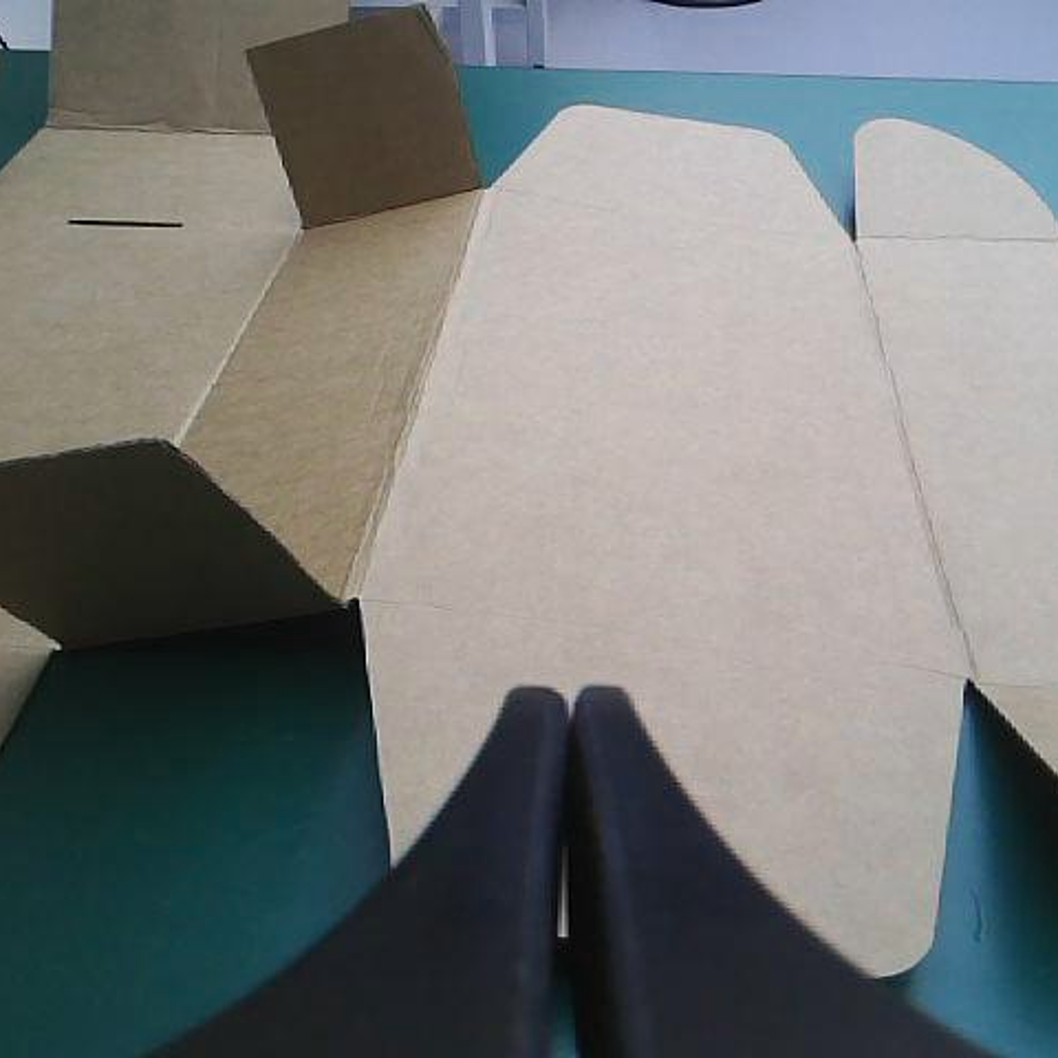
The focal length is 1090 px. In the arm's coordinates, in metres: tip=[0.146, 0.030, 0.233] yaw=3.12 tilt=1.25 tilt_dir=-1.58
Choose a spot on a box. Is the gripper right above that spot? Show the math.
Box: pixel (668, 395)
Going straight down, the gripper lands: below the picture
Error right in the picture ≈ 0.034 m
Error up in the picture ≈ 0.260 m
Picture right, in the arm's axes = (cos(yaw), sin(yaw)) = (cos(3.12), sin(3.12)) = (-1.000, 0.022)
Picture up, in the arm's axes = (-sin(yaw), cos(yaw)) = (-0.022, -1.000)
Move = error right × picture right + error up × picture up = 0.034 × (-1.000, 0.022) + 0.260 × (-0.022, -1.000) = (-0.040, -0.259) m
Goal = tip + move = (0.146, 0.030) + (-0.040, -0.259) = (0.106, -0.229) m
Distance to move = √((-0.040)² + (-0.259)²) = 0.262 m
Lined up (within 0.02 m)? 0.262 ≥ 0.02, so no
